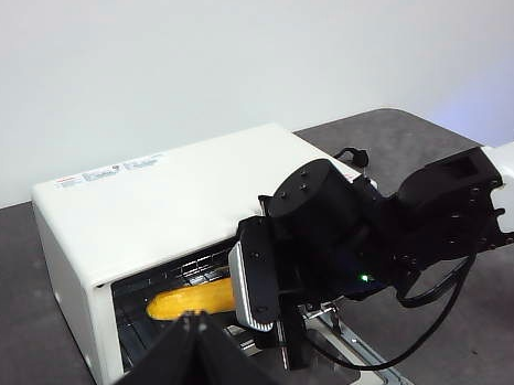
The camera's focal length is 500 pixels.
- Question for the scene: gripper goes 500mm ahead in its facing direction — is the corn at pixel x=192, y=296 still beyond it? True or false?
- false
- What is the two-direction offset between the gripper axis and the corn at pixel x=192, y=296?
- left 3mm, down 157mm
